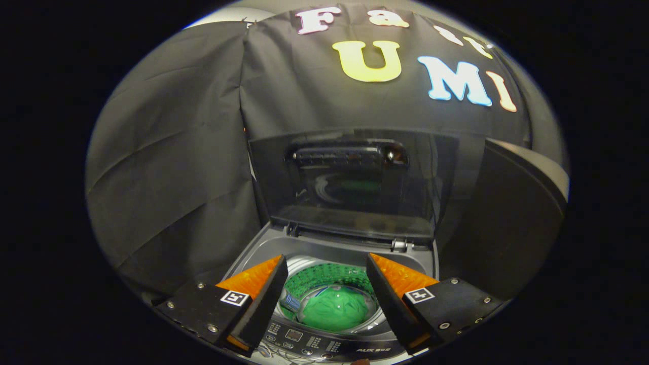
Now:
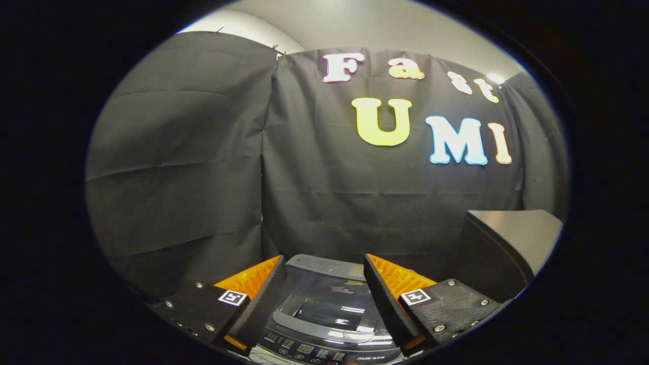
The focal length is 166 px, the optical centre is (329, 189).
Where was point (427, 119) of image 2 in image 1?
[419, 59]
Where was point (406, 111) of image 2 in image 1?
[394, 51]
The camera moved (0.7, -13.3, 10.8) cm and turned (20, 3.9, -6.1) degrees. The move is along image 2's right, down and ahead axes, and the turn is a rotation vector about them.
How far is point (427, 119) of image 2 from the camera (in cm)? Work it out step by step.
In image 1: (419, 59)
Lens distortion: too large to triangulate
Estimated depth ≈ 58.5 cm
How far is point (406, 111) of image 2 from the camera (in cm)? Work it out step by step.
In image 1: (394, 51)
Lens distortion: too large to triangulate
Estimated depth ≈ 60.3 cm
